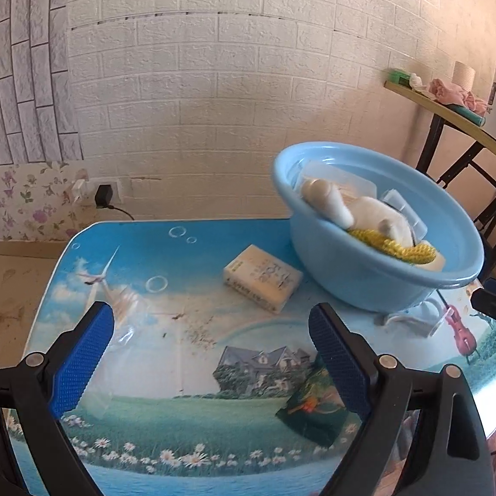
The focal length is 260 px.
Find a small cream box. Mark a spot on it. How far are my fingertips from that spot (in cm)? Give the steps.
Where the fingertips would meet: at (210, 300), depth: about 13.1 cm
Small cream box: at (257, 275), depth: about 23.3 cm
Ahead = object depth - fingertip depth = 23.3 - 13.1 = 10.2 cm
Right of the fingertips: about 4.2 cm
Down from the fingertips: about 0.4 cm
Straight-line distance = sqrt(ahead^2 + right^2 + down^2) = sqrt(10.2^2 + 4.2^2 + 0.4^2) = 11.0 cm
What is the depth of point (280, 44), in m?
0.516
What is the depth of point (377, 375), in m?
0.061
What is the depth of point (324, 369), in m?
0.168
